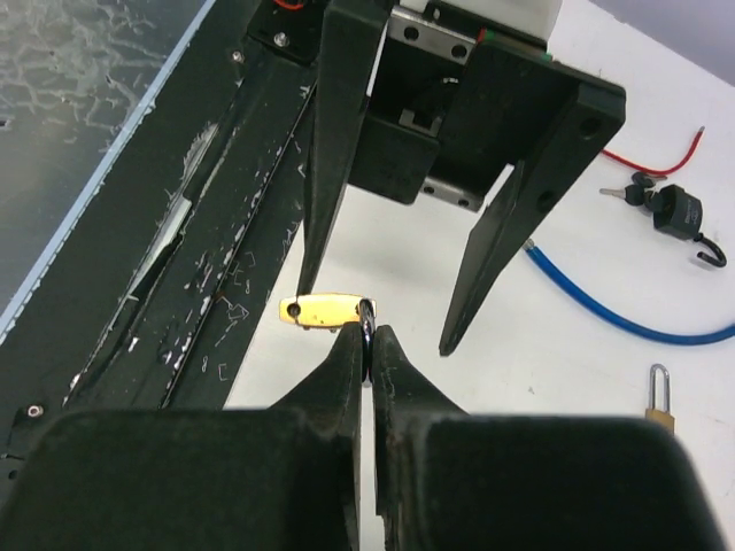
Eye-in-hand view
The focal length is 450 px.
Along the viewing direction, how far away is pixel x=688, y=87?
646 mm.

depth from camera for pixel x=170, y=31
425 mm.

What's the camera's distance to pixel x=314, y=364?
385 mm.

Estimate the camera's range to pixel x=202, y=77.
421 mm.

